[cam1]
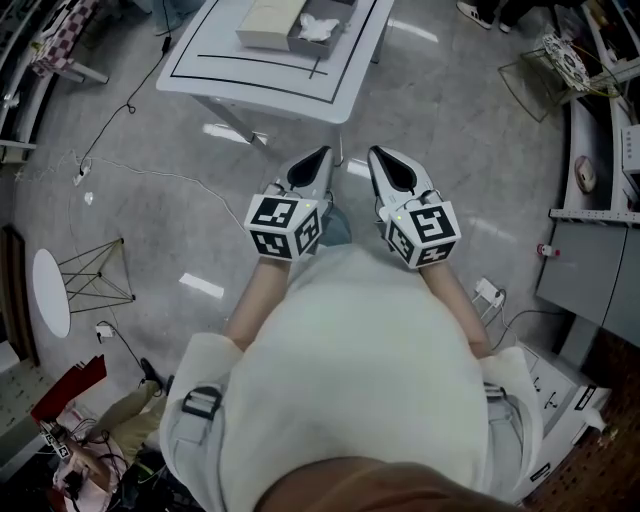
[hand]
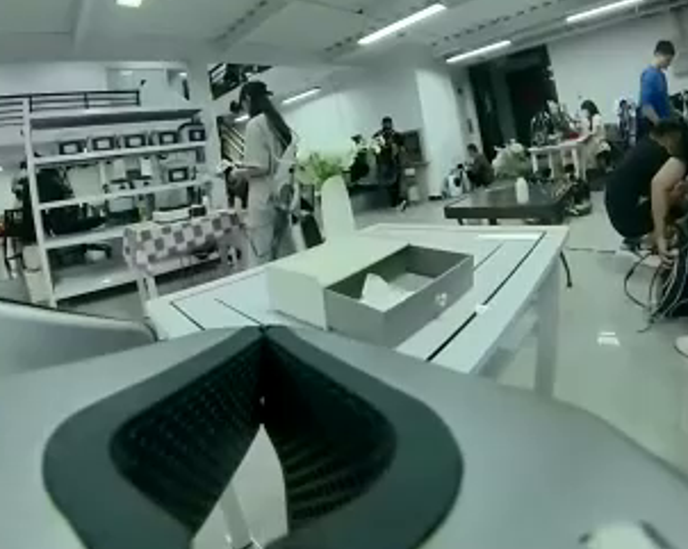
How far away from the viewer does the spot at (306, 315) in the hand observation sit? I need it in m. 0.55 meters
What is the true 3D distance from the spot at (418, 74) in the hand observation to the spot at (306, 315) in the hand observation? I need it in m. 4.89 meters
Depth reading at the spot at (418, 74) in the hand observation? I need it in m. 4.37 meters
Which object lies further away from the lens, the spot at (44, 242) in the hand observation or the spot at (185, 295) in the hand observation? the spot at (44, 242) in the hand observation
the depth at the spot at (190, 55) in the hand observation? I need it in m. 3.20 meters
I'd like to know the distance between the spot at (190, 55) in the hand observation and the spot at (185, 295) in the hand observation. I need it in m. 3.90 meters
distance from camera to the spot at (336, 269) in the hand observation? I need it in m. 0.54 meters
